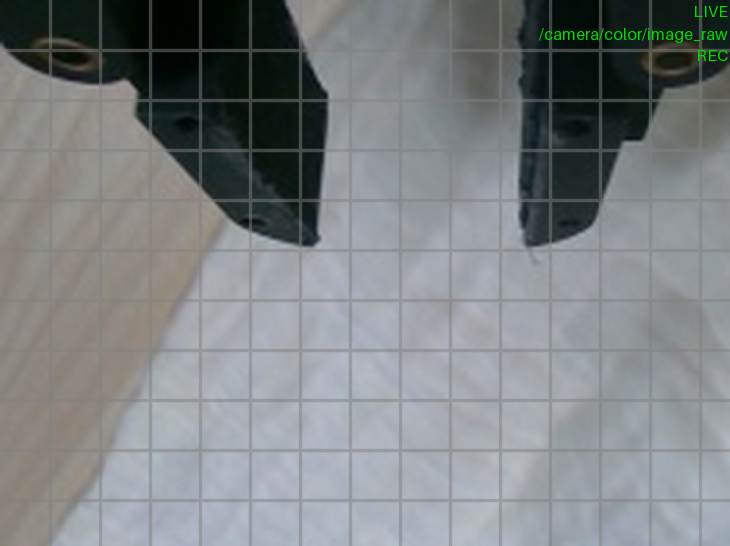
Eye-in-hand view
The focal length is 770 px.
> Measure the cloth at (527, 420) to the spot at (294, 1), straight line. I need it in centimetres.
Approx. 9.8 centimetres.
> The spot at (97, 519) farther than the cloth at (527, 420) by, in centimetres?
Approx. 6.4 centimetres.
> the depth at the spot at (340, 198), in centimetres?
Approx. 15.6 centimetres.
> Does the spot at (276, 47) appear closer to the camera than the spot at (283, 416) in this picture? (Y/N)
Y.
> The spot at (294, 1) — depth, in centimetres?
Approx. 14.1 centimetres.
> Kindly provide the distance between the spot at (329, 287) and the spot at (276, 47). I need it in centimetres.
Approx. 8.4 centimetres.
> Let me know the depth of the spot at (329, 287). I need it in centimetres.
Approx. 16.6 centimetres.
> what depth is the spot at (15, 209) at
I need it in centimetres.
Approx. 18.6 centimetres.
